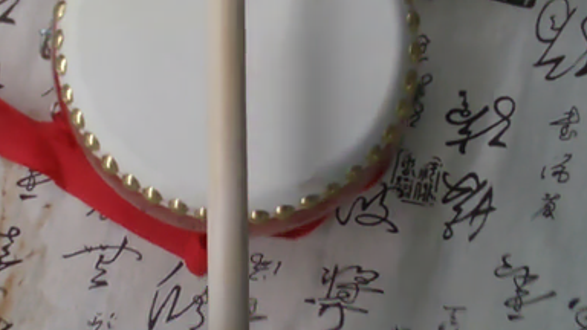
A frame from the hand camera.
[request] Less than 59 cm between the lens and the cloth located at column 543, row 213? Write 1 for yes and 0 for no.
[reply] 1
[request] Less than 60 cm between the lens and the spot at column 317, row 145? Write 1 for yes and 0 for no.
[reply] 1
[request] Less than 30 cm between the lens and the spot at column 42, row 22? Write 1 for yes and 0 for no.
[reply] 0
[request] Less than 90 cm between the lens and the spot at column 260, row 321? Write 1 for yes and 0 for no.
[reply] 1
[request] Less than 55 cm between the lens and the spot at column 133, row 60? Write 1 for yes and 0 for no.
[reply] 1
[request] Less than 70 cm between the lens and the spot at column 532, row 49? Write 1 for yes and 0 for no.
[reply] 1
